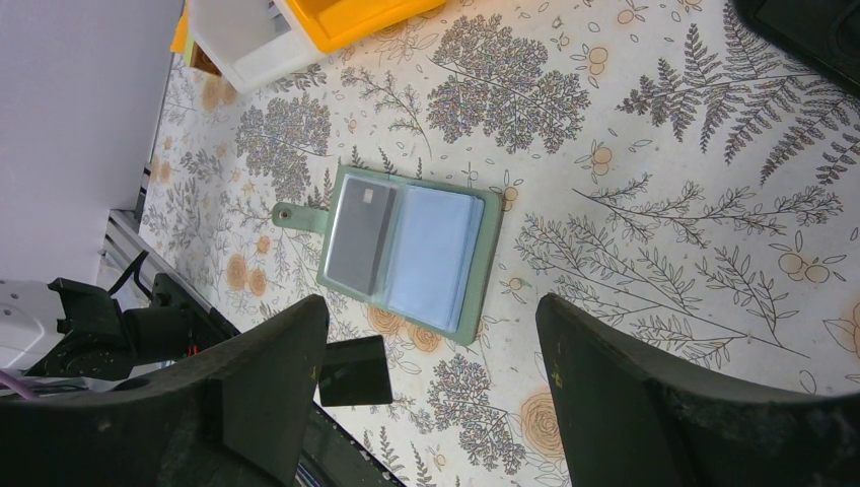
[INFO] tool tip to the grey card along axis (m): 0.15
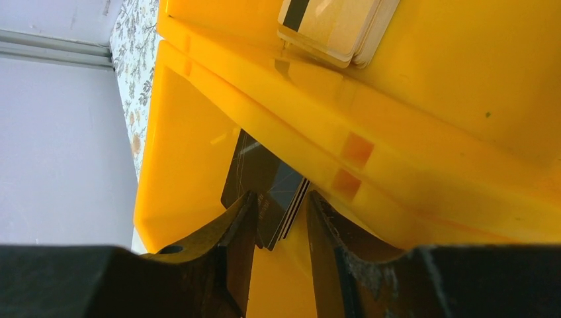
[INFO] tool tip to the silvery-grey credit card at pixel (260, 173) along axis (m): 0.03
